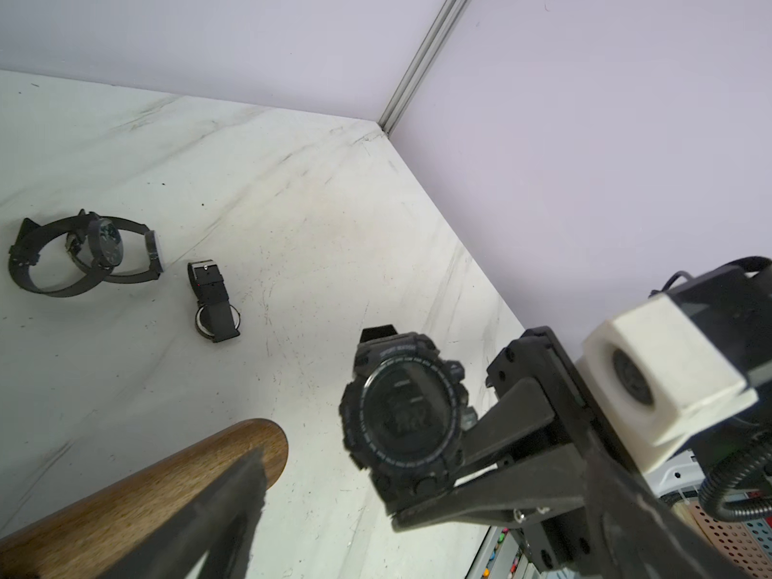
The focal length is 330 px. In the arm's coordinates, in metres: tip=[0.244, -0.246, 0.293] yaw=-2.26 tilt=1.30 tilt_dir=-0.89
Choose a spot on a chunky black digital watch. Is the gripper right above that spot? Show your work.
Chunky black digital watch: at (406, 406)
Where the gripper would land: (225, 565)
Gap right in the picture ≈ 0.006 m
Gap up in the picture ≈ 0.028 m
Picture right, in the arm's axes = (cos(yaw), sin(yaw)) = (cos(-2.26), sin(-2.26)) = (-0.636, -0.772)
Picture up, in the arm's axes = (-sin(yaw), cos(yaw)) = (0.772, -0.636)
Move = gap right · picture right + gap up · picture up = 0.006 · (-0.636, -0.772) + 0.028 · (0.772, -0.636) = (0.018, -0.022) m
New position = tip + move = (0.244, -0.246) + (0.018, -0.022) = (0.262, -0.268) m
Distance to move = √(0.018² + (-0.022)²) = 0.028 m
Lined up (within 0.02 m)? 0.028 ≥ 0.02, so no
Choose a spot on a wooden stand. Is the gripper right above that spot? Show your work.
Wooden stand: at (163, 490)
Where the gripper would land: (225, 565)
Gap right in the picture ≈ -0.061 m
Gap up in the picture ≈ 0.024 m
Picture right, in the arm's axes = (cos(yaw), sin(yaw)) = (cos(-2.26), sin(-2.26)) = (-0.636, -0.772)
Picture up, in the arm's axes = (-sin(yaw), cos(yaw)) = (0.772, -0.636)
Move = gap right · picture right + gap up · picture up = -0.061 · (-0.636, -0.772) + 0.024 · (0.772, -0.636) = (0.057, 0.032) m
New position = tip + move = (0.244, -0.246) + (0.057, 0.032) = (0.301, -0.214) m
Distance to move = √(0.057² + 0.032²) = 0.065 m
Lined up (within 0.02 m)? 0.065 ≥ 0.02, so no
